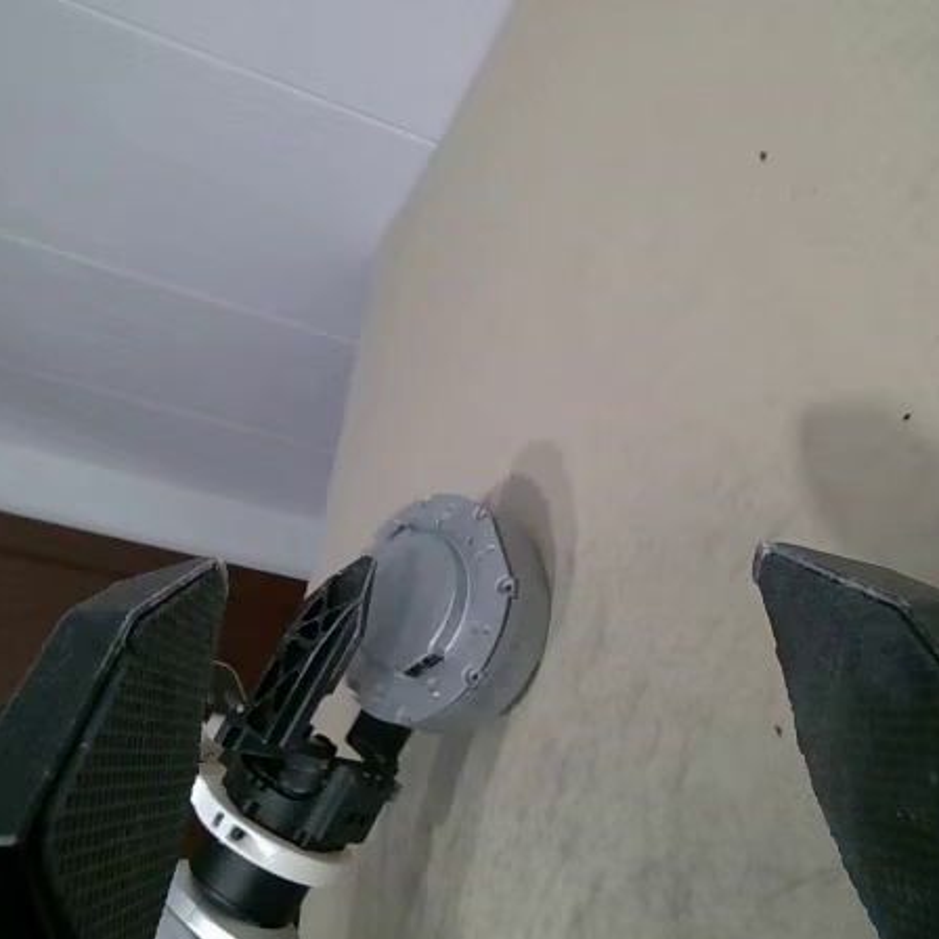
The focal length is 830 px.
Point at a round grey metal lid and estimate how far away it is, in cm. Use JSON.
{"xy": [457, 613], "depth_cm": 30.8}
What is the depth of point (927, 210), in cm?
17.5
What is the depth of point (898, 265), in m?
0.180
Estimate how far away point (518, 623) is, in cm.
29.8
